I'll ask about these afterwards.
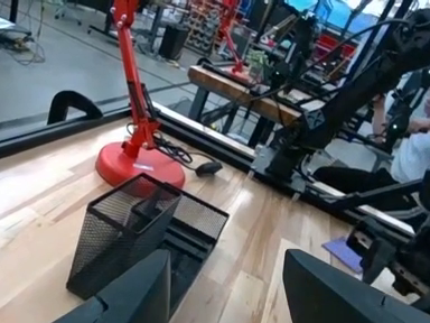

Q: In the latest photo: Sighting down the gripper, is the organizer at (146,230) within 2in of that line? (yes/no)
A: No.
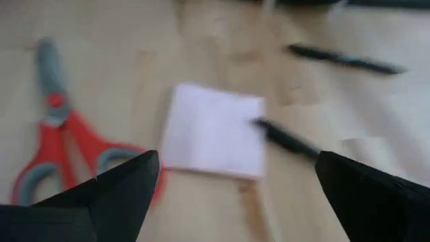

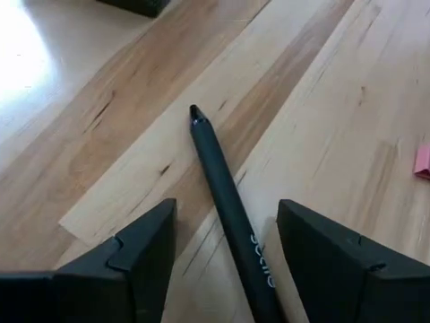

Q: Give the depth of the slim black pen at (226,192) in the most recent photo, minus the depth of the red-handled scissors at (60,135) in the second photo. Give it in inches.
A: -1.3in.
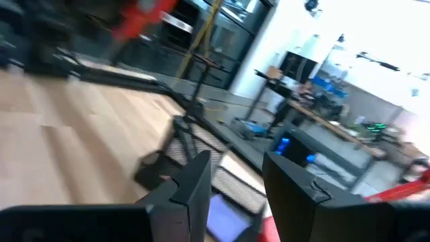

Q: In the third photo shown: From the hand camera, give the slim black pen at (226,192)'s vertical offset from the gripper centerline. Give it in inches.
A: 0.3in up.
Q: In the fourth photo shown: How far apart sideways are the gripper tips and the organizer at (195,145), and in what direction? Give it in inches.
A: 2.1in left.
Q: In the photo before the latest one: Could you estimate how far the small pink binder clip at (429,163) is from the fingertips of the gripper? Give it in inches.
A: Approximately 3.8in.
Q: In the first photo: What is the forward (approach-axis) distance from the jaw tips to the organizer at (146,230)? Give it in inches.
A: Approximately 8.0in.
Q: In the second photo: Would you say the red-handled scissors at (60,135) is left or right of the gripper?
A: Left.
